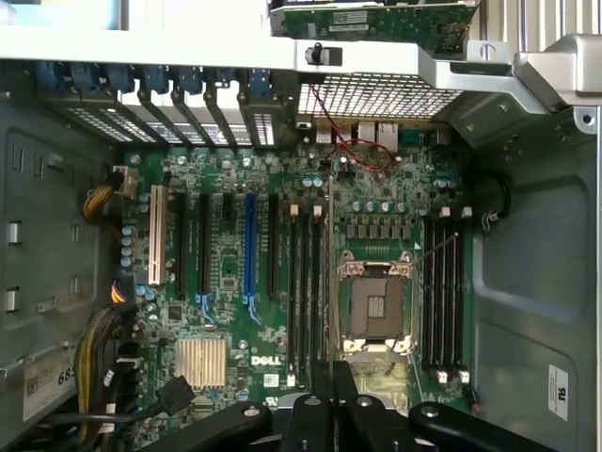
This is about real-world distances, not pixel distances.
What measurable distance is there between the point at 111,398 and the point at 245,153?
0.23m

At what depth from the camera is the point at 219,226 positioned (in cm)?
33.7

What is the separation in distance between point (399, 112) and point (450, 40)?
8.6 cm

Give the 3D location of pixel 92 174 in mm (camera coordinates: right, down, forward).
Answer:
(-167, -45, 295)

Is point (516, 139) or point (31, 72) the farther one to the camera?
point (516, 139)

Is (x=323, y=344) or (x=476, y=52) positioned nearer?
(x=476, y=52)

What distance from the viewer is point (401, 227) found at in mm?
343

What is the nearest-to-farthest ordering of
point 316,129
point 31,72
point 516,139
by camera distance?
point 31,72 < point 516,139 < point 316,129

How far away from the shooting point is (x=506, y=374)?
0.29 m

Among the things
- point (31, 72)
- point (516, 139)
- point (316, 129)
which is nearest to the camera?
point (31, 72)

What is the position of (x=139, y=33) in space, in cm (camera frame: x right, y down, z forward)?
(-8.1, -10.0, 18.5)

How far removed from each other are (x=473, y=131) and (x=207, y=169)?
225 mm

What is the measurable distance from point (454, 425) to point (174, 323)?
29.3 cm

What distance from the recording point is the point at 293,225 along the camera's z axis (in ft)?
1.11

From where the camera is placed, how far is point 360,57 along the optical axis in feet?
0.63

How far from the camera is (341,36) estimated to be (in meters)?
0.31

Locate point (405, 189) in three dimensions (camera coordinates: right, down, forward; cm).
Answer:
(9.9, -3.8, 34.7)

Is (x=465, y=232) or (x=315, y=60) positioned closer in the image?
(x=315, y=60)

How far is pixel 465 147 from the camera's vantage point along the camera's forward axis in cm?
35.0

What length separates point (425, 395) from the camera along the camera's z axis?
1.125ft

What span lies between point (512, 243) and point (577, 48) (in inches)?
5.78

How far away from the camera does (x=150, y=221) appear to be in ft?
1.05

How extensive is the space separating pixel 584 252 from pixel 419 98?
145 millimetres
